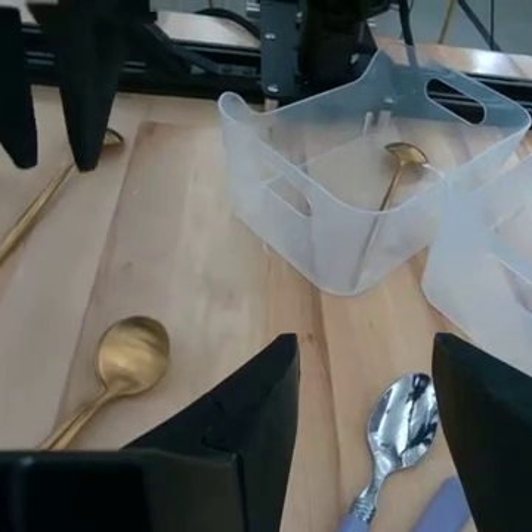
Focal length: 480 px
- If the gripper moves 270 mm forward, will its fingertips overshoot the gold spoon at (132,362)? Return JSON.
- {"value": true}
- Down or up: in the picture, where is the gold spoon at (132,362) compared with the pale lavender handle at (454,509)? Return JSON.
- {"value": "up"}
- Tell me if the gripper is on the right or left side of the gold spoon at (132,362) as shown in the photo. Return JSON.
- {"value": "right"}
